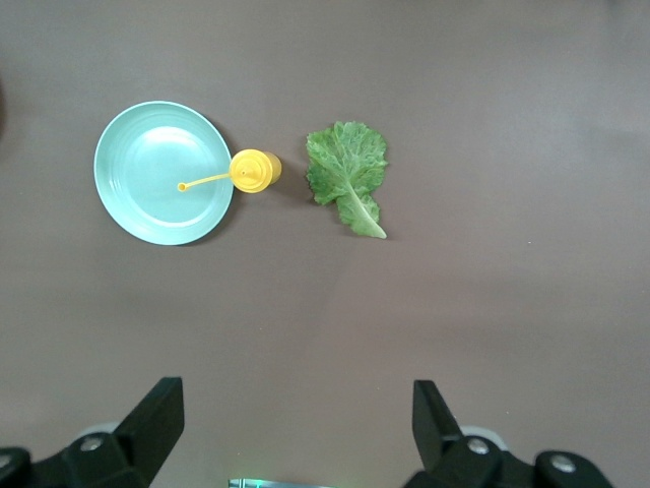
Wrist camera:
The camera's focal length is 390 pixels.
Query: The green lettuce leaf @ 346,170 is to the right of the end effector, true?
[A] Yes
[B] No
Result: [A]
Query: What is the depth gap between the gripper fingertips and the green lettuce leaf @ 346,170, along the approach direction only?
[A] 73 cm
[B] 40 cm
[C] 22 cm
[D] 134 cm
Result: [B]
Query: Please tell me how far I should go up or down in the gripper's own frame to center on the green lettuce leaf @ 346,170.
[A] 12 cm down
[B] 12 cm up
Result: [B]
